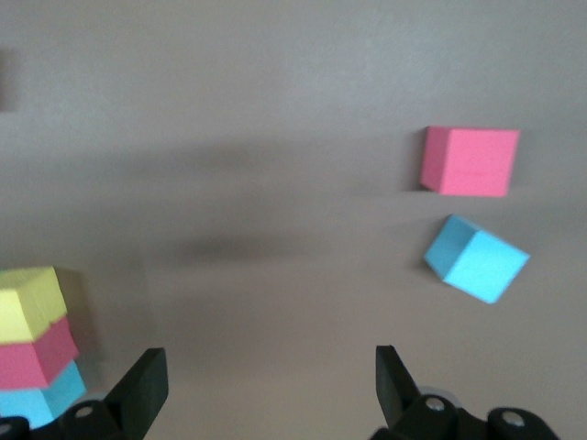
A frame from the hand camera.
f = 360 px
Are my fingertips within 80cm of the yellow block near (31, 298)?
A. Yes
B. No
A

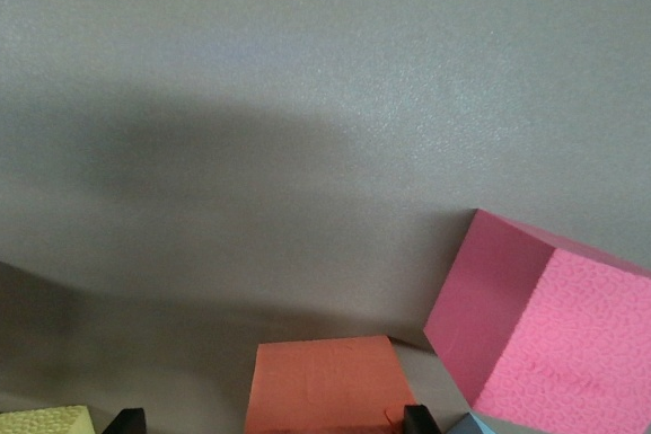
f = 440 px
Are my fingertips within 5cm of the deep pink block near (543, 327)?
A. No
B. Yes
A

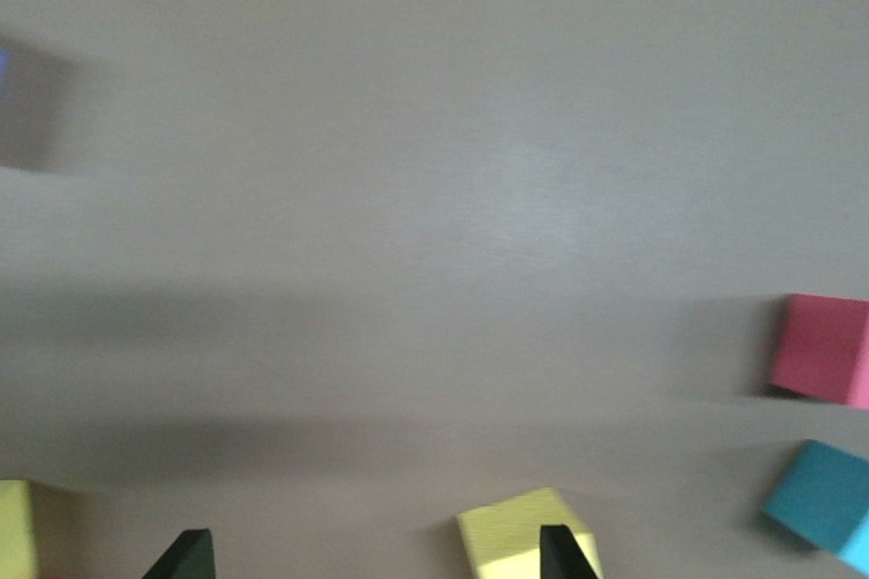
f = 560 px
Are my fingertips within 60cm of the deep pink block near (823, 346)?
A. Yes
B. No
A

